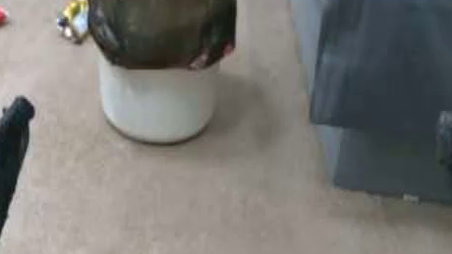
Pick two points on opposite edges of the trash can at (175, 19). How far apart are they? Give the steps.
Actual size ≈ 22.9 cm
Edges: (88, 19), (235, 19)
Size in the image = 235 - 88 = 147 px
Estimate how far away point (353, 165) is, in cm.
73.7
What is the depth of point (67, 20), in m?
1.047
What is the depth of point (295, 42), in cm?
115.0
